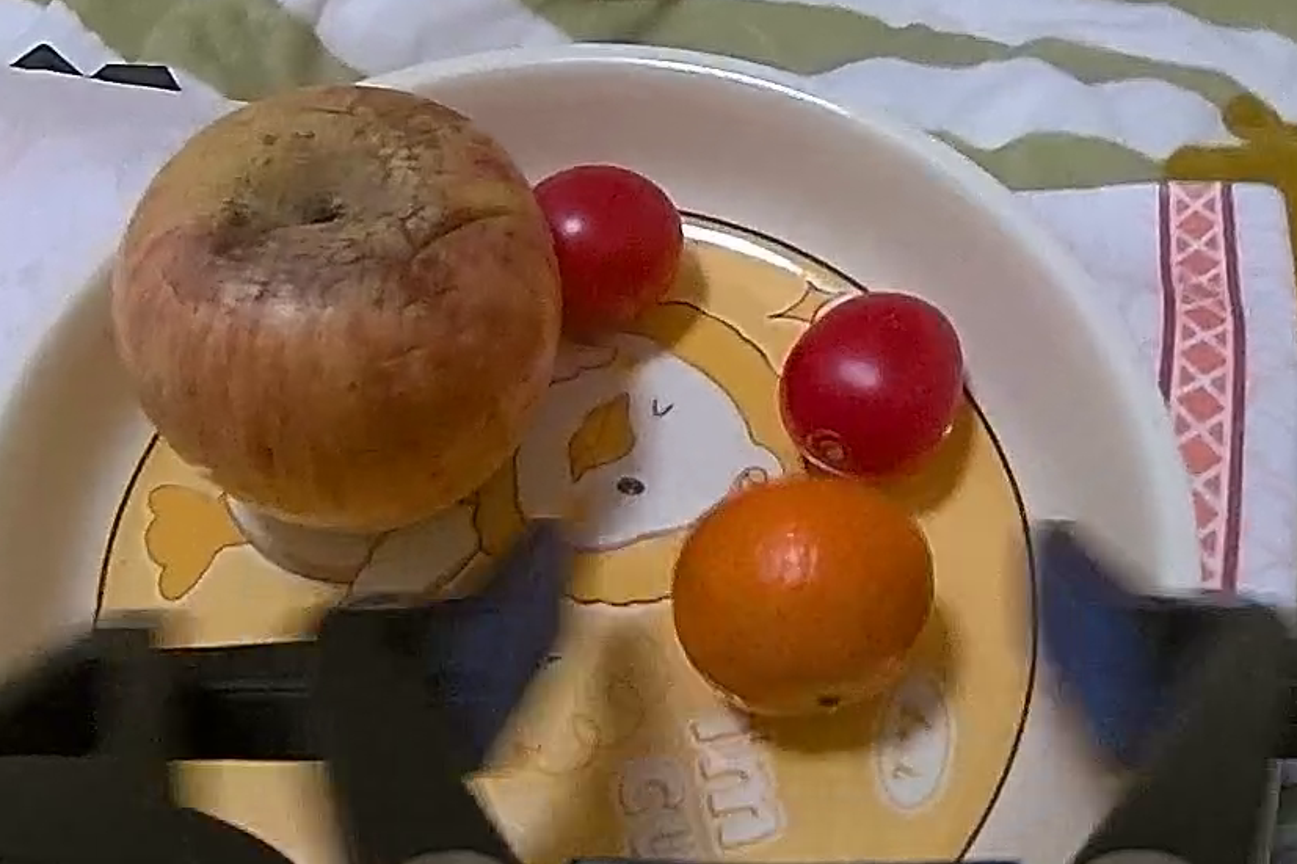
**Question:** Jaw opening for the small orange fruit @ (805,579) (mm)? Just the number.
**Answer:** 33

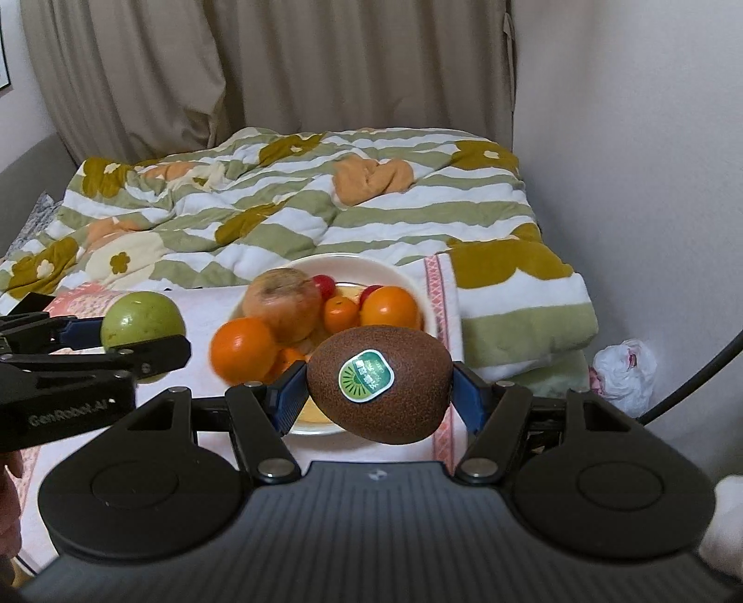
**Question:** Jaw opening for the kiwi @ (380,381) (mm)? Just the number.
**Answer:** 54

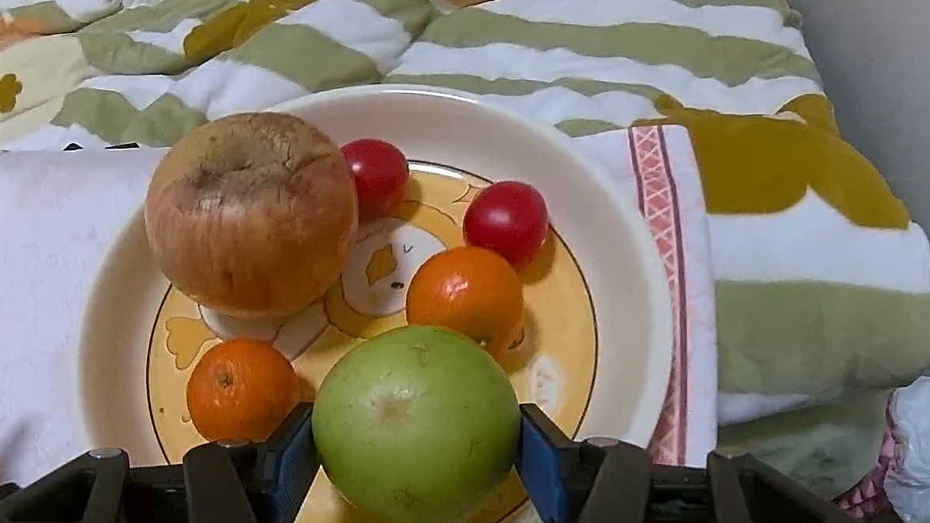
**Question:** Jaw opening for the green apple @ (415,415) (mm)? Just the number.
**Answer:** 44

